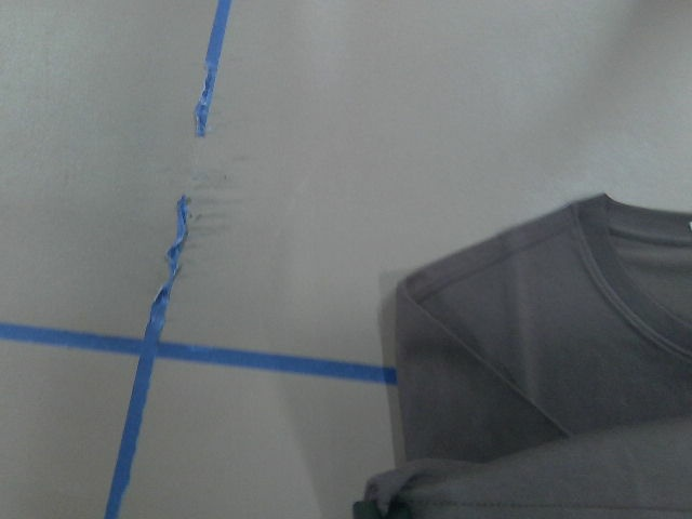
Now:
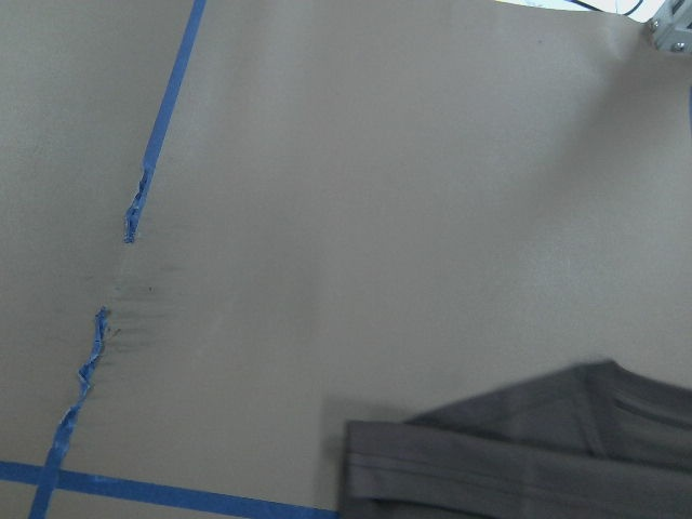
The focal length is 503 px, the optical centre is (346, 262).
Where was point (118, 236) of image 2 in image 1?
[190, 130]
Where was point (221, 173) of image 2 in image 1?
[282, 67]
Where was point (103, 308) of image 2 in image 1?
[183, 196]
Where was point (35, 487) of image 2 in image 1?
[137, 356]
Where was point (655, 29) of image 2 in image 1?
out of view
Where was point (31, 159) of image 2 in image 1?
[100, 64]
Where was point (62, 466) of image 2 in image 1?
[160, 338]
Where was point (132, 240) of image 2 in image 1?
[203, 134]
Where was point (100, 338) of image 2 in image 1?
[183, 224]
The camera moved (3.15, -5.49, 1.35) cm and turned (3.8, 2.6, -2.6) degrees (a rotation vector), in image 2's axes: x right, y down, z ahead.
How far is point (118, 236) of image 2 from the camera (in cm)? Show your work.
In image 1: (190, 130)
Lens distortion: small
With the camera's turn undone = (190, 130) rotated by (-3.8, -2.6, 2.6) degrees = (173, 156)
Disparity in y = 156 - 236 = -80 px
Pixels from centre = 156 - 262 = -106 px
Depth = (focal length · move down - pixels from centre · move ahead) / disparity = (503 · (-5.49) - (-106) · 1.35) / (-80) = (-2761.47 - (-143.1)) / (-80) = -2618.37 / (-80) = 32.7 cm
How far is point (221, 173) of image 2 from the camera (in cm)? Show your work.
In image 1: (282, 67)
Lens distortion: small
With the camera's turn undone = (282, 67) rotated by (-3.8, -2.6, 2.6) degrees = (268, 100)
Disparity in y = 100 - 173 = -73 px
Pixels from centre = 100 - 262 = -162 px
Depth = (focal length · move down - pixels from centre · move ahead) / disparity = (503 · (-5.49) - (-162) · 1.35) / (-73) = (-2761.47 - (-218.7)) / (-73) = -2542.77 / (-73) = 34.8 cm
